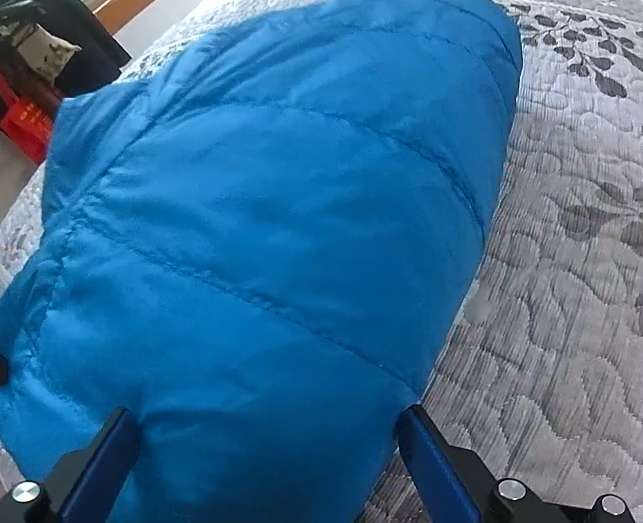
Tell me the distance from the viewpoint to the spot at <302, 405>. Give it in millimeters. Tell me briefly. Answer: The camera sees the spot at <302, 405> at a depth of 109mm.
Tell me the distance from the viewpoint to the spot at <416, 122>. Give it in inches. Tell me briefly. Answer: Looking through the camera, the spot at <416, 122> is about 5.5in away.
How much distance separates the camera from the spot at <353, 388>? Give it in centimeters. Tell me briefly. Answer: The spot at <353, 388> lies at roughly 11.5cm from the camera.
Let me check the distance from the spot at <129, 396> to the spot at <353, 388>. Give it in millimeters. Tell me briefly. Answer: The real-world distance between the spot at <129, 396> and the spot at <353, 388> is approximately 75mm.
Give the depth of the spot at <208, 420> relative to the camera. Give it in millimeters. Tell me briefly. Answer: The distance from the camera to the spot at <208, 420> is 107mm.
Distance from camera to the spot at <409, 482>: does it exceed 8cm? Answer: yes
